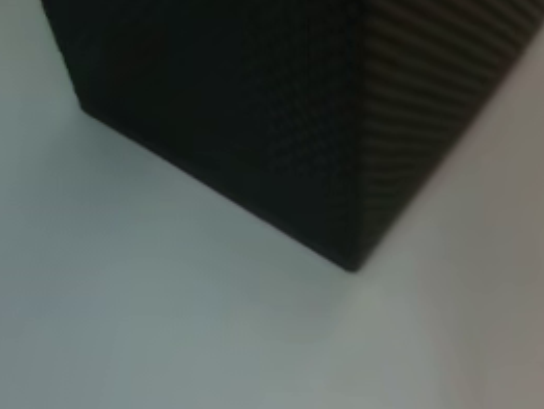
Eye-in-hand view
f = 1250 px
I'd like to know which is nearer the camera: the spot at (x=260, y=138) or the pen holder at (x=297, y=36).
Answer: The pen holder at (x=297, y=36).
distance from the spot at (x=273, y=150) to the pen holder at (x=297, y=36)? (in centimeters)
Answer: Around 4.1 cm.
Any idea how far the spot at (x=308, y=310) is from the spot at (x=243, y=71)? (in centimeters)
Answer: Around 6.4 cm.
